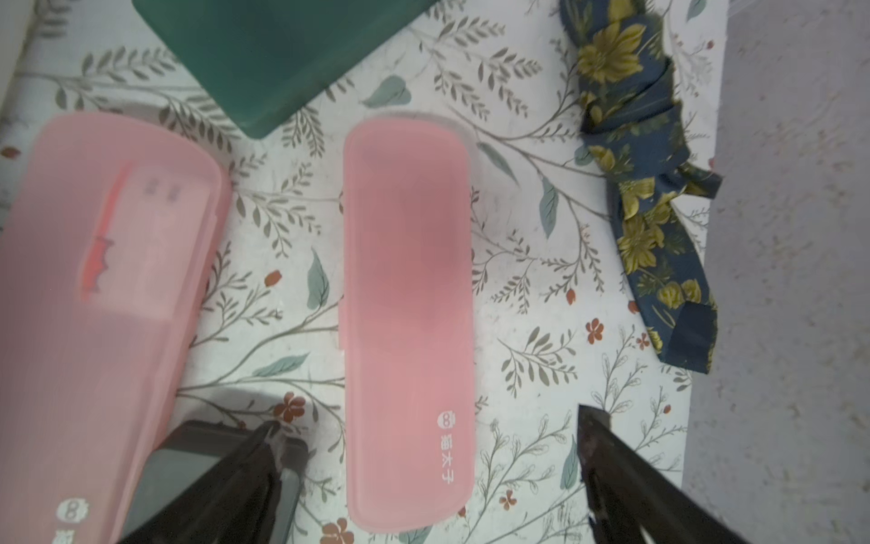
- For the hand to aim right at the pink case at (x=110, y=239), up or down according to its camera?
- Up.
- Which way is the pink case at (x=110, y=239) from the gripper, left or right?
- Left.
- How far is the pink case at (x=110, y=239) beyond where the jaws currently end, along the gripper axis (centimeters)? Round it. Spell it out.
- Seven centimetres.
